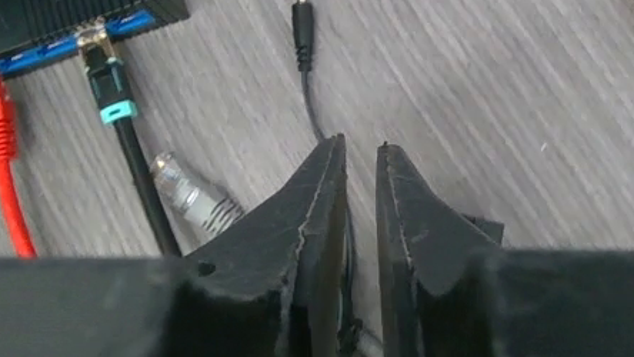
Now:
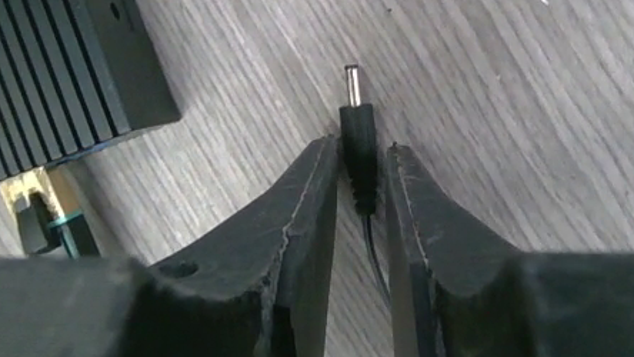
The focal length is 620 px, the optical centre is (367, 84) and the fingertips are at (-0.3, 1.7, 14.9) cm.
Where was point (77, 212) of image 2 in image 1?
[121, 62]
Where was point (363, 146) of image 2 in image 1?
[302, 30]
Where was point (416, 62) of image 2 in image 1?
out of view
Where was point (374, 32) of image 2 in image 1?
out of view
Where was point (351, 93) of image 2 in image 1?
out of view
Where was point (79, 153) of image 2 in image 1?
[128, 16]
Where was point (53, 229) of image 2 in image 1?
[106, 64]
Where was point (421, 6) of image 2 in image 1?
out of view
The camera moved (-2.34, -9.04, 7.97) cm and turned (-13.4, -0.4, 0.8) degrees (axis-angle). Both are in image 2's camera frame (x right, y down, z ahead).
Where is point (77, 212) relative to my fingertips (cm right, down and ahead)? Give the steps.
Same point in image 1: (121, 62)
Lens distortion: small
With the camera's turn undone = (121, 62) rotated by (13.4, 0.4, -0.8) degrees = (116, -83)
Shift in y = -83 - 212 = -295 px
Pixels from centre = -83 - 84 = -167 px
Depth = (focal length * move down - pixels from centre * move ahead) / shift = (620 * (-9.04) - (-167) * 7.97) / (-295) = (-5604.8 - (-1330.99)) / (-295) = -4273.81 / (-295) = 14.5 cm
Right of the camera = (x - centre x) * depth / focal length = (77 - 367) * 14.5 / 620 = -6.8 cm
Down from the camera = (y - centre y) * depth / focal length = (212 - 84) * 14.5 / 620 = 3.0 cm
From the fingertips = (right, down, depth) - fingertips = (-6.8, 3.0, 14.5) - (-0.3, 1.7, 14.9) = (-6.5, 1.3, -0.4) cm
If I closed now, would that point be between the fingertips? no
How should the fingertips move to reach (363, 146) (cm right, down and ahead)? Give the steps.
Same point in image 1: (302, 30)
Lens distortion: small
With the camera's turn undone = (302, 30) rotated by (13.4, 0.4, -0.8) degrees = (301, -121)
Shift in y = -121 - 146 = -267 px
Pixels from centre = -121 - 84 = -205 px
Depth = (focal length * move down - pixels from centre * move ahead) / shift = (620 * (-9.04) - (-205) * 7.97) / (-267) = (-5604.8 - (-1633.85)) / (-267) = -3970.95 / (-267) = 14.9 cm
Right of the camera = (x - centre x) * depth / focal length = (363 - 367) * 14.9 / 620 = -0.1 cm
Down from the camera = (y - centre y) * depth / focal length = (146 - 84) * 14.9 / 620 = 1.5 cm
From the fingertips = (right, down, depth) - fingertips = (-0.1, 1.5, 14.9) - (-0.3, 1.7, 14.9) = (0.2, -0.2, 0.0) cm
If I closed now, would that point be between the fingertips? yes
